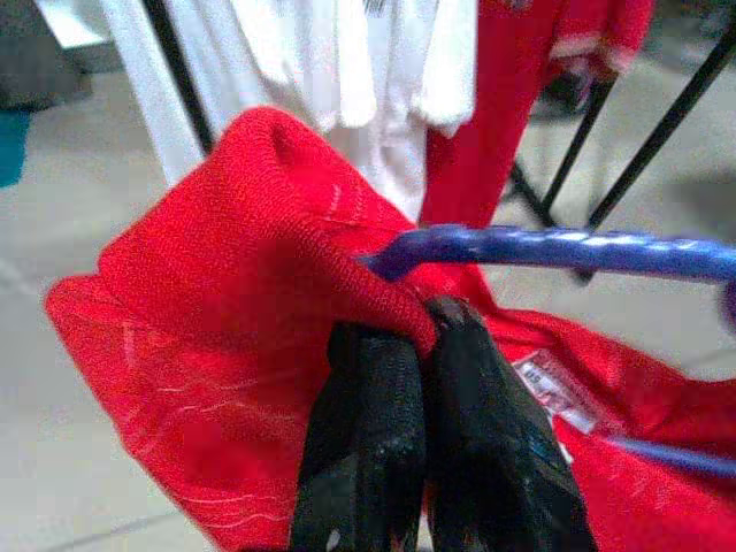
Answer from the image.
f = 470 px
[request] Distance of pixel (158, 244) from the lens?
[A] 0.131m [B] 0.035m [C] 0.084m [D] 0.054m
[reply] [C]
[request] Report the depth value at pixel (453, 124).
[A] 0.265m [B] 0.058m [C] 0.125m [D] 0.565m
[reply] [D]
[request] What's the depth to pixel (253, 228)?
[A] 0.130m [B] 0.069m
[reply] [B]
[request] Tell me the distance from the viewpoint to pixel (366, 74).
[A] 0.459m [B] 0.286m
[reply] [A]
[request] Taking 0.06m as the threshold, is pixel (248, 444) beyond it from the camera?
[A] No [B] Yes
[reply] [B]
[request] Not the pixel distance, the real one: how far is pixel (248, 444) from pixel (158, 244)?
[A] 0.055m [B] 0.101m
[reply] [A]
